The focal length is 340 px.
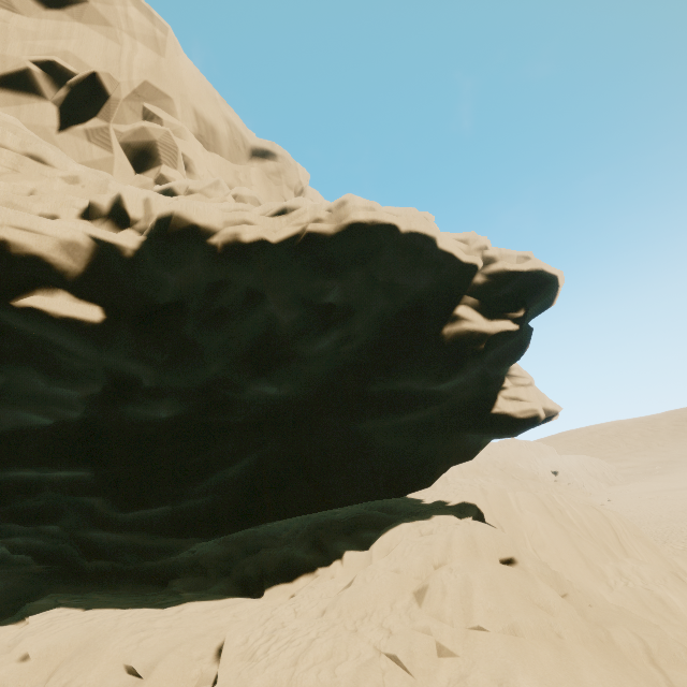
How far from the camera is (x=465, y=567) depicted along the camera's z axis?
6.82 m

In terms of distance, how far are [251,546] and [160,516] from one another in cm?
426

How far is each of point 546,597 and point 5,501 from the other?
12538 millimetres

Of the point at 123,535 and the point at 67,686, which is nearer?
the point at 67,686

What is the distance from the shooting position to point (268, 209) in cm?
827

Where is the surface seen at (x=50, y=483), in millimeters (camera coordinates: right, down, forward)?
(-7405, 3546, 8695)

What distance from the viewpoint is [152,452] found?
29.4ft

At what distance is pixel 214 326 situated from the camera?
27.7 feet

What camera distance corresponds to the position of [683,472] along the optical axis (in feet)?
236

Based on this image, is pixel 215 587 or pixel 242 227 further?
pixel 215 587

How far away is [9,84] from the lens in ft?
53.4

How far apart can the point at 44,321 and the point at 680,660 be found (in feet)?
45.2

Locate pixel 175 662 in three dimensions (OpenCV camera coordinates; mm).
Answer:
(-2682, 5099, 5484)

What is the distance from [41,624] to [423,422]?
10.4 metres

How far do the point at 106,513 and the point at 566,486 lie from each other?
31.5 meters

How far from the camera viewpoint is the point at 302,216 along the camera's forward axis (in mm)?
7910

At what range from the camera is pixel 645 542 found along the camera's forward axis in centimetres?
1744

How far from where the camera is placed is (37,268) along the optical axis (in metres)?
6.26

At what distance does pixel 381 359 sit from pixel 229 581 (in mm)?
8181

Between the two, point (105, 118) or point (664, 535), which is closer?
point (105, 118)

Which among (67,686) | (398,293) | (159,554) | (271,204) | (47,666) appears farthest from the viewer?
(159,554)

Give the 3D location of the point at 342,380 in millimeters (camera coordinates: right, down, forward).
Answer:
(-17, 1143, 10602)

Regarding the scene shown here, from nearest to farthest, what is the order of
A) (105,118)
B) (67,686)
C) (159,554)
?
(67,686) < (159,554) < (105,118)
